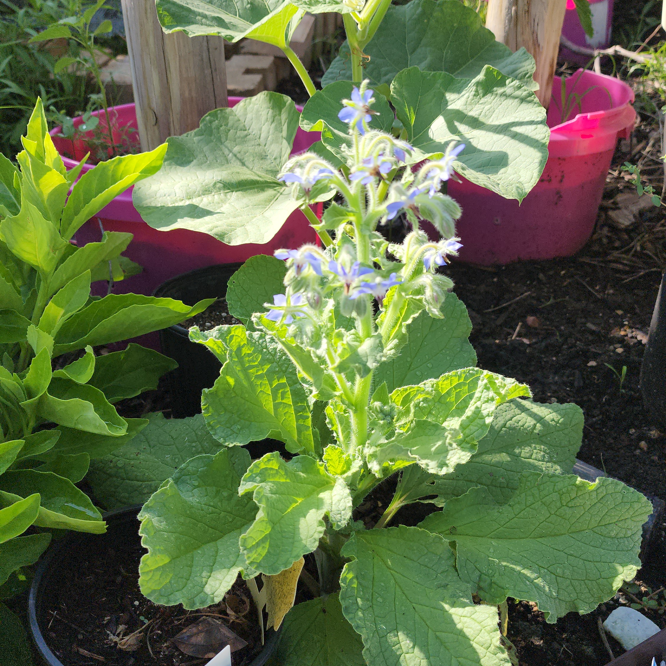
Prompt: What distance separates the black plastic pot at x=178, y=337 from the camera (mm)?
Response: 836 mm

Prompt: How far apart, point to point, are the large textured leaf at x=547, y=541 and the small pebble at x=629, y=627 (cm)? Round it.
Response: 10 cm

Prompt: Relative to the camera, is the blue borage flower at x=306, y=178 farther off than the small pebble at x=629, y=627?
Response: no

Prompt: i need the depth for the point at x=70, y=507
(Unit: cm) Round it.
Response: 66 cm

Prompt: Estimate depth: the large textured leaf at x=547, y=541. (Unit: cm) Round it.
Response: 67 cm

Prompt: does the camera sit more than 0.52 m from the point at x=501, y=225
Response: yes

